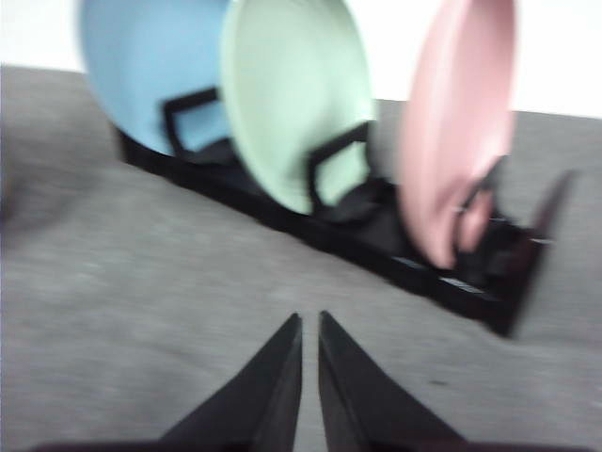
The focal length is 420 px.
[INFO] mint green plate pixel: [293, 104]
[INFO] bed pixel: not in this picture
[INFO] sensor-to-point [575, 316] distance: 303 millimetres
[INFO] the black rack @ [376, 231] camera depth: 372 millimetres
[INFO] point [10, 17] depth value: 676 millimetres
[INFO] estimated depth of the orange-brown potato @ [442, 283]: not in this picture
